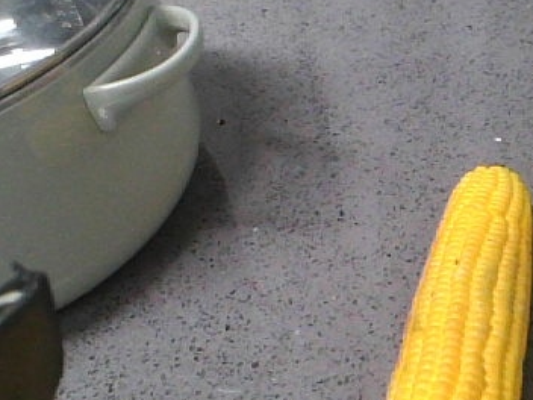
- Please say distance from gripper finger tip until the pot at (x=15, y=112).
- 233 mm
